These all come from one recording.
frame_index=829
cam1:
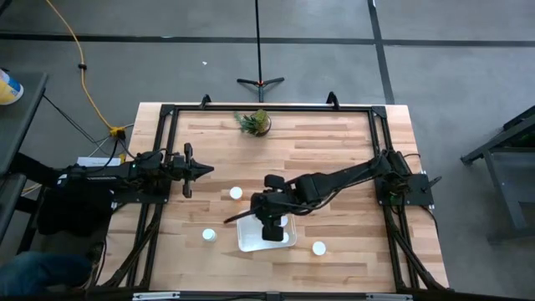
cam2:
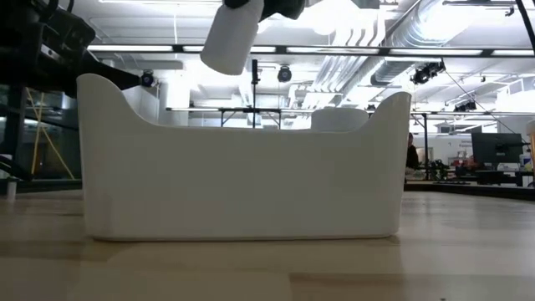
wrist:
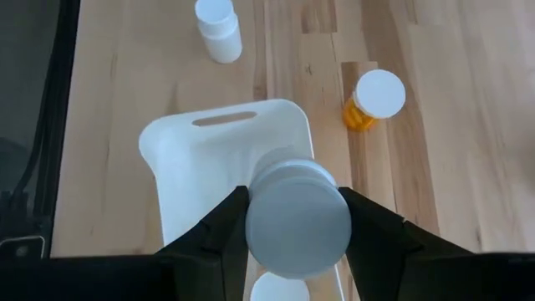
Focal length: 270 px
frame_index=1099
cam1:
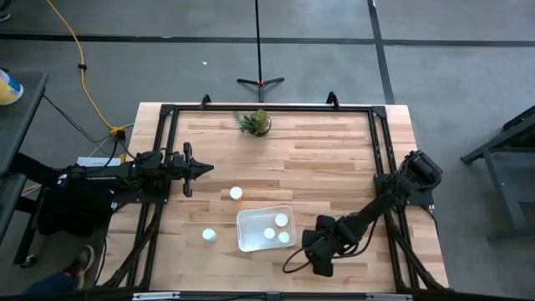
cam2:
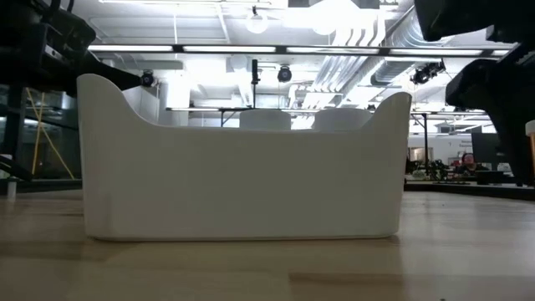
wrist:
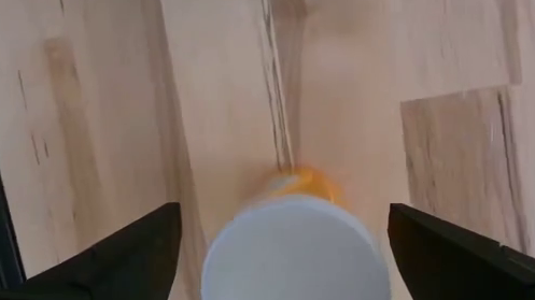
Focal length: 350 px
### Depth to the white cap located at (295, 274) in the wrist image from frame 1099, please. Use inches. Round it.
The white cap located at (295, 274) in the wrist image from frame 1099 has a depth from the camera of 3 in.

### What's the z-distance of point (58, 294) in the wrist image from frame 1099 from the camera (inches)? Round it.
The camera is separated from point (58, 294) in the wrist image from frame 1099 by 2 in.

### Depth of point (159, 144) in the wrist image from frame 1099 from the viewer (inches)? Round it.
Judging by eye, point (159, 144) in the wrist image from frame 1099 is 6 in from the camera.

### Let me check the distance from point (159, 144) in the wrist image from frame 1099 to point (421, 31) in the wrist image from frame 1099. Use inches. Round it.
The vector from point (159, 144) in the wrist image from frame 1099 to point (421, 31) in the wrist image from frame 1099 has a length of 4 in.

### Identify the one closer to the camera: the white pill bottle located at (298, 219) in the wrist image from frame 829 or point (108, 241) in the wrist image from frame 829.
Of point (108, 241) in the wrist image from frame 829 and the white pill bottle located at (298, 219) in the wrist image from frame 829, the one nearer the lens is the white pill bottle located at (298, 219) in the wrist image from frame 829.

